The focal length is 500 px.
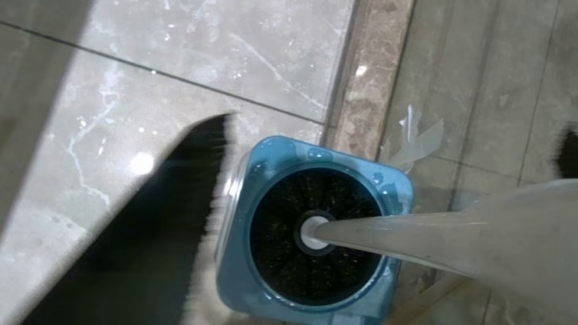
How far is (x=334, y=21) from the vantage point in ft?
1.559

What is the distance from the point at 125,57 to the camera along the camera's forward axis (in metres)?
0.439

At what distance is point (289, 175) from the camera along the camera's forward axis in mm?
281

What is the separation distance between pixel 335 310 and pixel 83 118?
27.4cm

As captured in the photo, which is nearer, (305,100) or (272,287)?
(272,287)

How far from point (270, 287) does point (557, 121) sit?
0.376 m

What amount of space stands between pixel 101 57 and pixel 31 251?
168 mm

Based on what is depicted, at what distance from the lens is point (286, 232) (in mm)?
284

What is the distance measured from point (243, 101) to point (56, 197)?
0.567 feet

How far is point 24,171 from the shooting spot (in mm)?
421

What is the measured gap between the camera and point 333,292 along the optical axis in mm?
283

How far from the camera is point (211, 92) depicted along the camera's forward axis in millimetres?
451

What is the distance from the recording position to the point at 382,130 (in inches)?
16.59

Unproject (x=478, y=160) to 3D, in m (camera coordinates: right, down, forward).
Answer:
(0.188, -0.002, 0.470)

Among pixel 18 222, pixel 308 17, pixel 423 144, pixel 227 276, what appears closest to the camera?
pixel 227 276

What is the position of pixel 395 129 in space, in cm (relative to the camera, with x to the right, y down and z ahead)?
(9.0, -2.8, 40.8)

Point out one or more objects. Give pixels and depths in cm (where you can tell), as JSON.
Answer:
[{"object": "blue square holder", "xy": [312, 245], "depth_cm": 28.5}, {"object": "toilet brush", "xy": [543, 255]}]

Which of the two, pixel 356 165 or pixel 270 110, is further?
pixel 270 110
